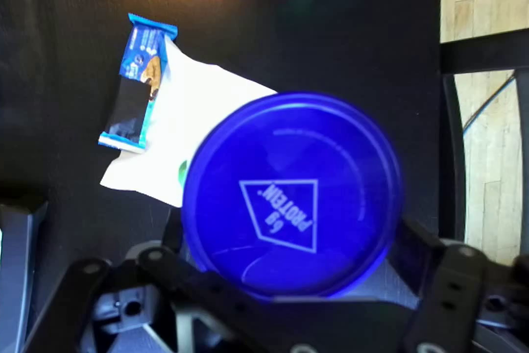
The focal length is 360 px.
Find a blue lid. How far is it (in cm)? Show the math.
Location: (292, 195)
Edge pixels: (183, 195), (401, 195)
Span in pixels = 401 - 183 = 218 px
Physical span ≈ 8.8 cm
Depth = focal length × physical span / span in pixels = 360 × 8.8 / 218 = 14.5 cm
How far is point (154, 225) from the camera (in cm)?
42.7
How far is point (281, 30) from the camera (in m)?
0.391
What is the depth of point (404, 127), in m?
0.435
